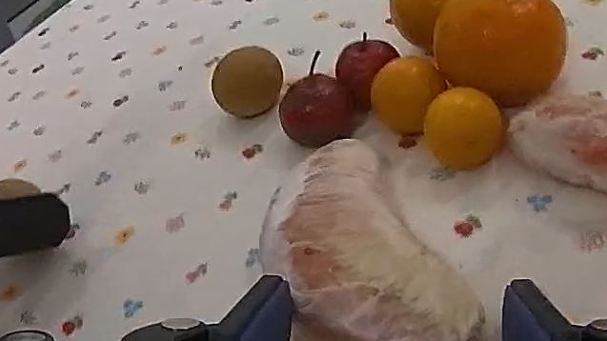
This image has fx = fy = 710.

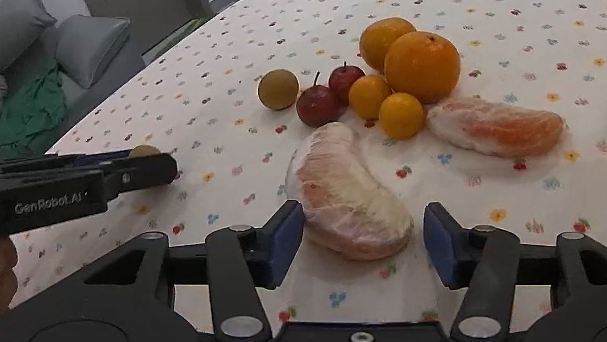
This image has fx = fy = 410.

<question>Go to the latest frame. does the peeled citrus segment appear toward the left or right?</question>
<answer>Right</answer>
